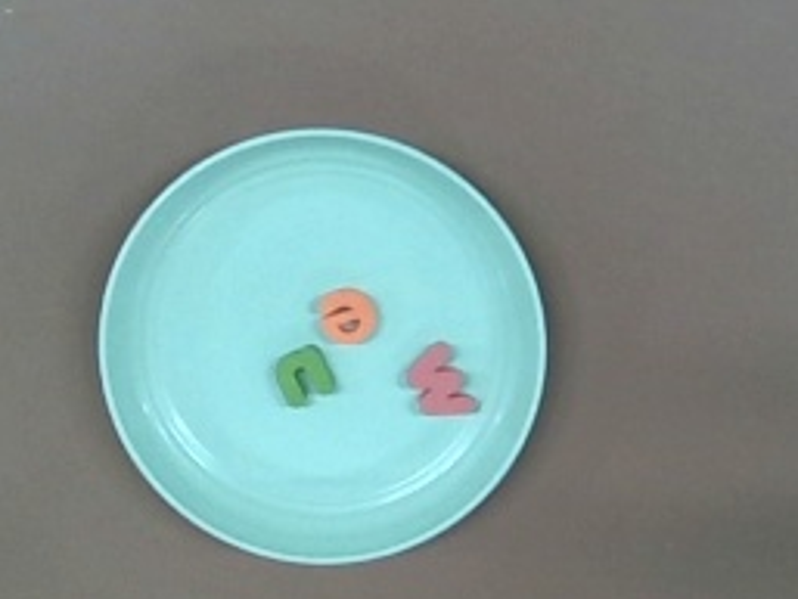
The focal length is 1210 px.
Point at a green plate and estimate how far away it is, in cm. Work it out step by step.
Position in the image: (209, 420)
Edge pixels: (97, 346), (548, 346)
Span in the image = 548 - 97 = 451 px
True span ~ 20.1 cm
Depth = focal length * true span / span in the image = 1210 * 20.1 / 451 = 53.9 cm
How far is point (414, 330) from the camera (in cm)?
55.1
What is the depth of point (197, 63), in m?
0.536
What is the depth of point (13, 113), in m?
0.541
